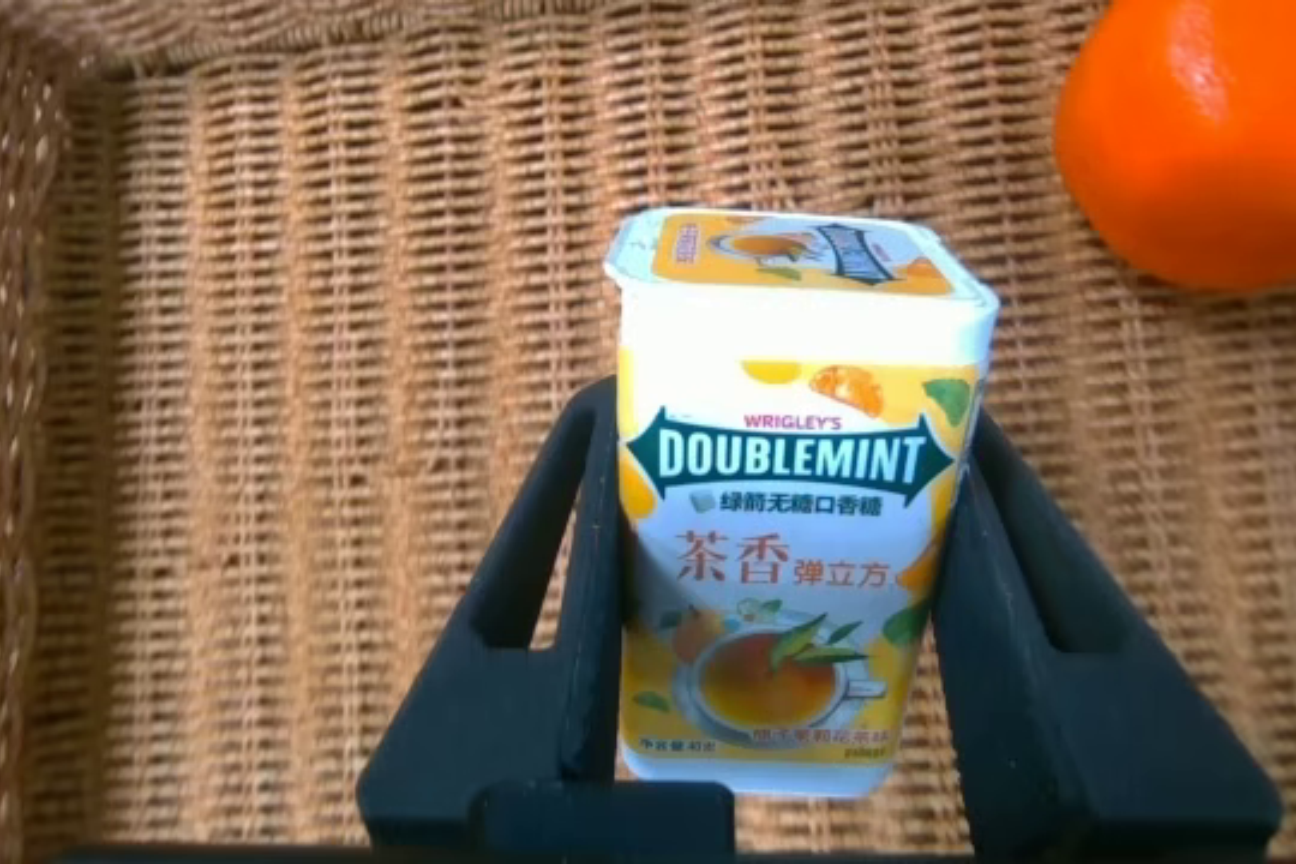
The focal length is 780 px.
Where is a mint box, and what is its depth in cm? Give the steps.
Location: (795, 514)
Edges: (621, 495), (949, 514)
Size in the image = sqrt((949 - 621)^2 + (514 - 495)^2) = 329 px
Real size ≈ 4.6 cm
Depth = focal length * real size / size in the image = 780 * 4.6 / 329 = 10.9 cm
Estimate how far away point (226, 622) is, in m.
0.203
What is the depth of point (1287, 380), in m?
0.185
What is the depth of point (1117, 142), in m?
0.156
